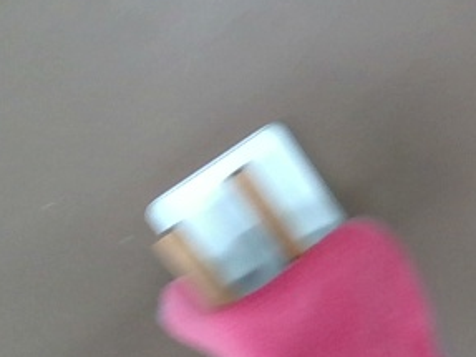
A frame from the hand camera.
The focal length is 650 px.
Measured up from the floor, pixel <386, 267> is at 9 cm.
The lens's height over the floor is 43 cm.
